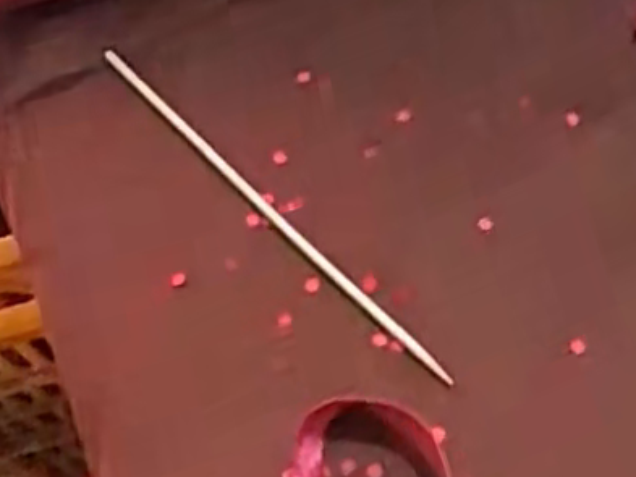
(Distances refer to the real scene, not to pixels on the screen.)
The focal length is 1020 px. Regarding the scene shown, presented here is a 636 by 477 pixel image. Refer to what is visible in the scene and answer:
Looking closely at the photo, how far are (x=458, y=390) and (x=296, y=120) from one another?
0.420 feet

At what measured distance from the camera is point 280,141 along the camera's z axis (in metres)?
0.402

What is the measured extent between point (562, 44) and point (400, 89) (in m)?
0.067

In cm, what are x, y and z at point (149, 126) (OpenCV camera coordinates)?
(-6.7, -4.4, 41.0)

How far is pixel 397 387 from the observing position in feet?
1.139

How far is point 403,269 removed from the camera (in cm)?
36.9

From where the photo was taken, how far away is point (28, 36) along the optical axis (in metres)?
0.433

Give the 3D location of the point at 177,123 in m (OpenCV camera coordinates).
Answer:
(-0.056, -0.046, 0.409)

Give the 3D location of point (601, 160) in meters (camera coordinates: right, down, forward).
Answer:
(0.107, -0.029, 0.380)

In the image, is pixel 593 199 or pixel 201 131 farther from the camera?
pixel 201 131

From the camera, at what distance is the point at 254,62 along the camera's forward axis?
419 millimetres

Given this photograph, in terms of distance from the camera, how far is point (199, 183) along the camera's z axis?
0.395 meters

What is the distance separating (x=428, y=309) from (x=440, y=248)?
0.082 feet

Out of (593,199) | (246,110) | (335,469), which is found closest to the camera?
(335,469)

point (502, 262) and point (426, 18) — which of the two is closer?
point (502, 262)

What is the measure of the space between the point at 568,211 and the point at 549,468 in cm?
9.6

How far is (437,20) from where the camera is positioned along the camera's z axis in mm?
411

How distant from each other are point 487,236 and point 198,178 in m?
0.114

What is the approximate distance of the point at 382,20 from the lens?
16.30 inches

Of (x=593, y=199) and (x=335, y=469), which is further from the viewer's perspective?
(x=593, y=199)

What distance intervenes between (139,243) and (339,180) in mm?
78

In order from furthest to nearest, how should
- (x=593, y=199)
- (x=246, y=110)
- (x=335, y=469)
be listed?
(x=246, y=110), (x=593, y=199), (x=335, y=469)

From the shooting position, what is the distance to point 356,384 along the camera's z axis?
1.149 feet
